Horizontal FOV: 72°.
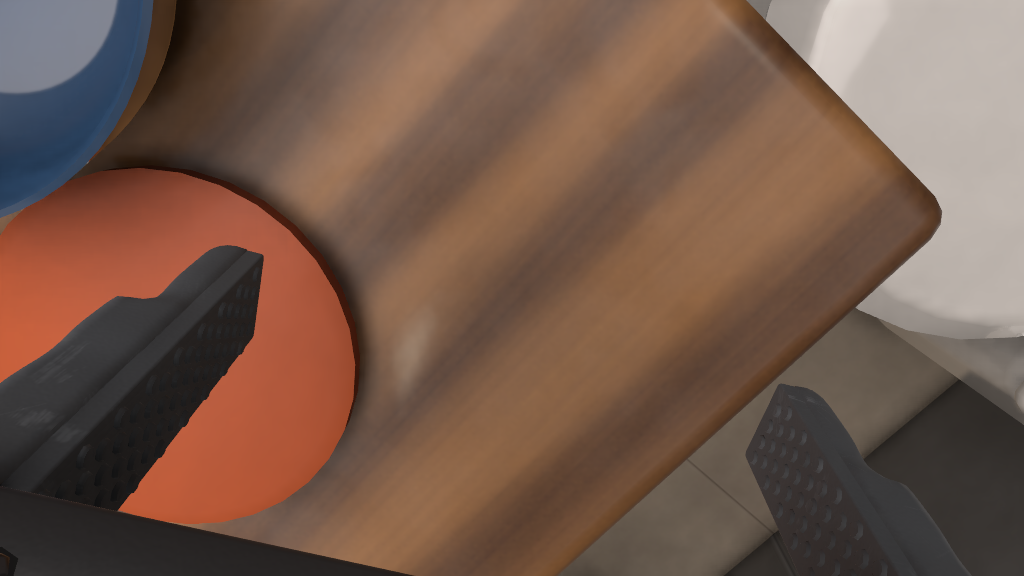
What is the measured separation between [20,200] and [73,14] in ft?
0.186

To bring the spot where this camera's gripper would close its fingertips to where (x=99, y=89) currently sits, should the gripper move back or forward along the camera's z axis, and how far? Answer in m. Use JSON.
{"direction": "forward", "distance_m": 0.028}

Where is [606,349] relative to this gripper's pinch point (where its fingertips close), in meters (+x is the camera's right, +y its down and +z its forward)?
(0.027, 0.003, 0.056)

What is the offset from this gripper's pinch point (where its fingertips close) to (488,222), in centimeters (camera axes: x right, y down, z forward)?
(-0.8, -3.4, 4.6)

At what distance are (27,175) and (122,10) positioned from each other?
0.047 m

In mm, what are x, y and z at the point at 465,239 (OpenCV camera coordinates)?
(-13, -14, 200)

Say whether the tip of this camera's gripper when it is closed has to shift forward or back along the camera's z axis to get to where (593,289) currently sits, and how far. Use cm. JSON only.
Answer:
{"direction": "forward", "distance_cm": 5.1}

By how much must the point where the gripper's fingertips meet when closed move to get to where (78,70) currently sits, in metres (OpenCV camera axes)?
(-0.113, -0.071, 0.031)

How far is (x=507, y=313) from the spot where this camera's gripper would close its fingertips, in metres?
0.054

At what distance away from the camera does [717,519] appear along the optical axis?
4.195 feet

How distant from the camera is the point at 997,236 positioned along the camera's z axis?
596 mm

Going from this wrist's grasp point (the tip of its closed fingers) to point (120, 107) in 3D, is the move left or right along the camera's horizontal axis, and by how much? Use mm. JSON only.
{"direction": "left", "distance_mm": 83}

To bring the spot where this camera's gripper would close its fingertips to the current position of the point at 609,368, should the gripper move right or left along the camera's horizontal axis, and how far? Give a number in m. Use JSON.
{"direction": "right", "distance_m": 0.028}

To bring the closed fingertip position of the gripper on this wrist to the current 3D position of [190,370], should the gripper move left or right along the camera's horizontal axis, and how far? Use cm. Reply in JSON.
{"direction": "left", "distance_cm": 5.4}

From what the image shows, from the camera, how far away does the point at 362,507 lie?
0.226 m

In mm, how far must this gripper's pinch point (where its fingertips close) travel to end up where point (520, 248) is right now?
55

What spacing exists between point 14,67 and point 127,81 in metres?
0.064

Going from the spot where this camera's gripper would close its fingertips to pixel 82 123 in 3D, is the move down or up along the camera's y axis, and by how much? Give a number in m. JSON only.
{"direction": "up", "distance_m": 0.057}

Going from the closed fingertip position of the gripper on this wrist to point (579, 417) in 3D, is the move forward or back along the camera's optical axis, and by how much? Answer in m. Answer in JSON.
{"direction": "forward", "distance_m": 0.063}

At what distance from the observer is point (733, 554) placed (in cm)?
129.9
